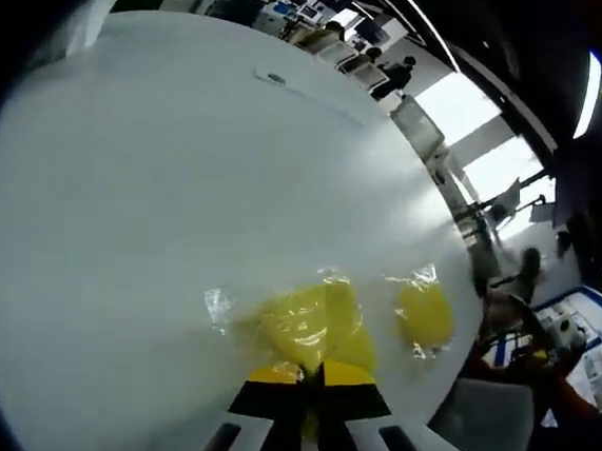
> How far away does the surface at (267, 281) sit from the point where this was shot (centimeters)? Roughly is fine. Digits only.
16
> What distance separates the surface at (215, 268) from the surface at (267, 281) (centimeters)? Roughly is fine. Digits only.
4
> Where along the depth axis is the surface at (263, 201), counting from the camera (centimeters)? Roughly is fine. Digits only.
19
> If you measured from the camera, how much farther would the surface at (496, 173) be than the surface at (215, 268) (centimeters)? Roughly is fine. Digits only.
265
> How far from the camera would you say the surface at (408, 396) is (centimeters)? Roughly is fine. Digits only.
17
